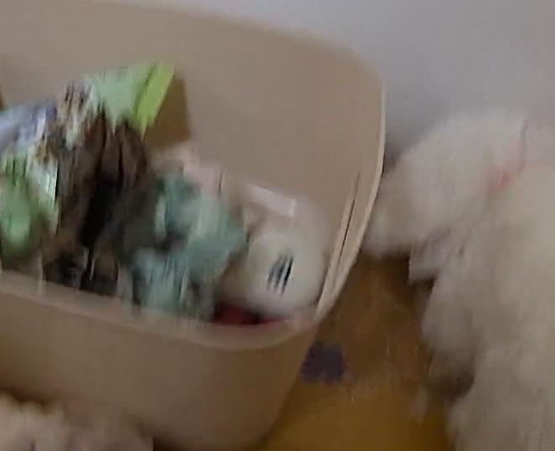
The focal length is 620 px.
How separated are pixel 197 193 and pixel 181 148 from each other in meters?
0.083

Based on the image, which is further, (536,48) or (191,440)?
(536,48)

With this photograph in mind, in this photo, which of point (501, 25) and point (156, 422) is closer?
point (156, 422)

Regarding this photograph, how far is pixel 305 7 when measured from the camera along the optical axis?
0.394 m

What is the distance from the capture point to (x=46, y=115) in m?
0.313

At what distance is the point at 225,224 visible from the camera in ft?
0.902

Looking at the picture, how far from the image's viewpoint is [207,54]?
34.0cm

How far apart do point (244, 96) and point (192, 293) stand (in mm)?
140

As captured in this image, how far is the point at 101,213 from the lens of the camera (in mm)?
276

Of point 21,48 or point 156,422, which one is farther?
point 21,48

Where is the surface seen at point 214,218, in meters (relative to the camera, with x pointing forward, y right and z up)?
(0.278, -0.028, 0.003)

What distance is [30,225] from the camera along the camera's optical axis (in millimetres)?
268

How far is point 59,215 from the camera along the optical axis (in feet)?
0.864

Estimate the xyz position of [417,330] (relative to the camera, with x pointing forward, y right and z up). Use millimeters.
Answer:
(339, 79, -56)

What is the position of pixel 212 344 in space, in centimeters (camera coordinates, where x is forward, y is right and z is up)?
(18.6, -2.0, -3.6)

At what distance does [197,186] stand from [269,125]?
0.255ft

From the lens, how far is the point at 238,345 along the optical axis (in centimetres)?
18.8

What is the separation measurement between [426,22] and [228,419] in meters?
0.271

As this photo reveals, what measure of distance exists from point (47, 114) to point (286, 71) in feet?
0.430

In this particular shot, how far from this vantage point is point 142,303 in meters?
0.252

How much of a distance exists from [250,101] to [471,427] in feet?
0.689
